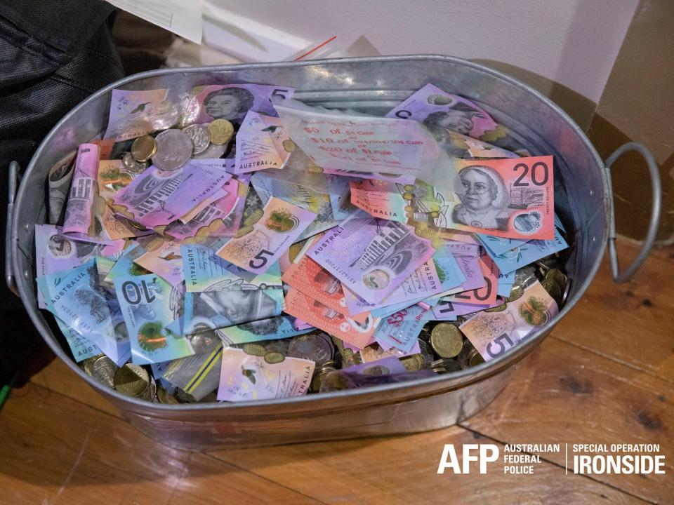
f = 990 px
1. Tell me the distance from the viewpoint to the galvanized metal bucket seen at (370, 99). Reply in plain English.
Maybe 81.9 cm.
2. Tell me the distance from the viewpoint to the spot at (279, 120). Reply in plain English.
Maybe 83.5 cm.
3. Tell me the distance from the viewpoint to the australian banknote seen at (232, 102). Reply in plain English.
Maybe 82.6 cm.
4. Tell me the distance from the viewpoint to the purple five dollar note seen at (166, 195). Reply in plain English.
Maybe 82.2 cm.
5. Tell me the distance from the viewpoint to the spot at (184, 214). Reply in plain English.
Maybe 81.3 cm.
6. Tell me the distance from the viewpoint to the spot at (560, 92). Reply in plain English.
Maybe 84.7 cm.
